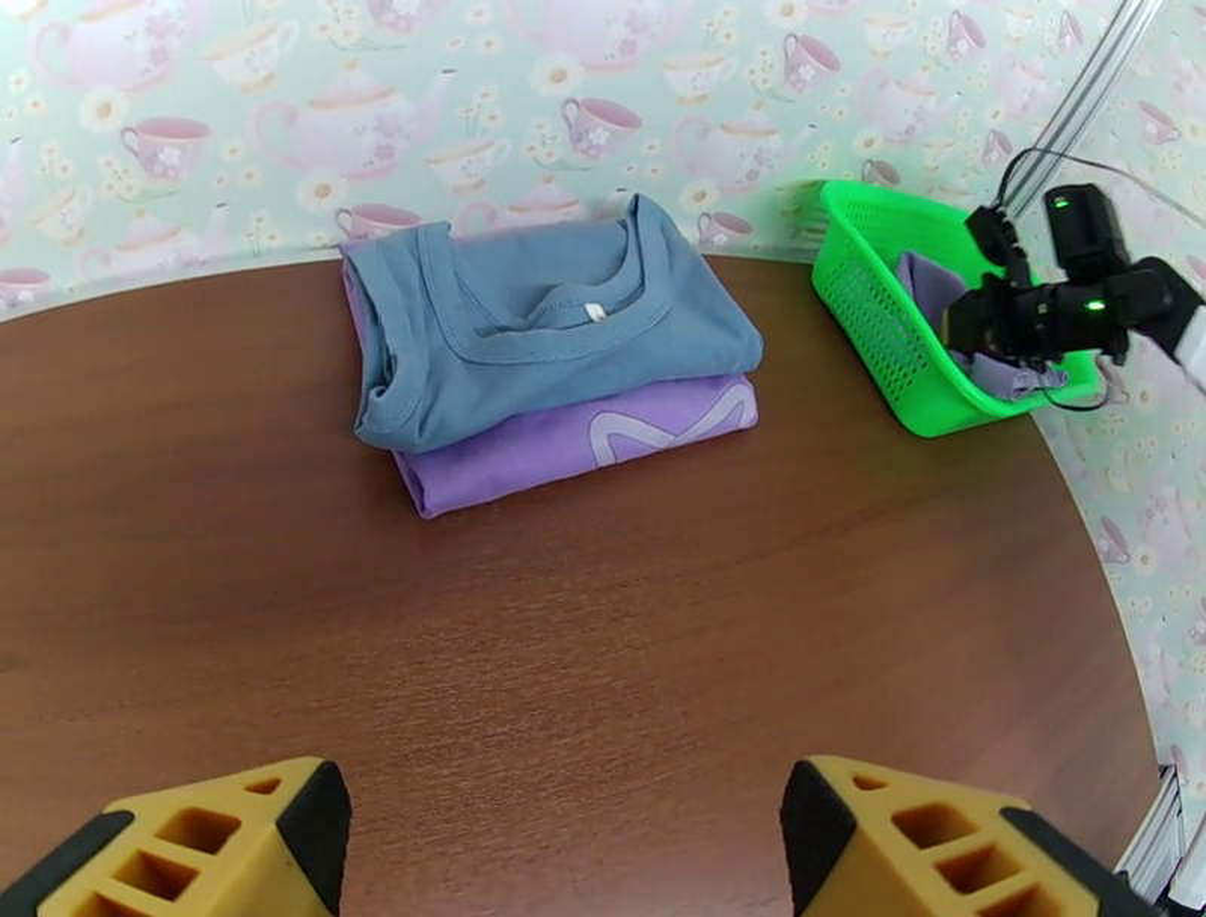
Ignore everything else; how wide is the bright purple cloth garment seen at (558, 444)? (Unit: m) Return JSON. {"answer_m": 0.038}
Estimate the true distance between the basket seen at (876, 223) and the bright purple cloth garment seen at (558, 444). (Unit: m) Return JSON. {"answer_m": 0.432}
I want the one farther from the camera, the basket seen at (876, 223) or the bright purple cloth garment seen at (558, 444). Return JSON. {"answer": "basket"}
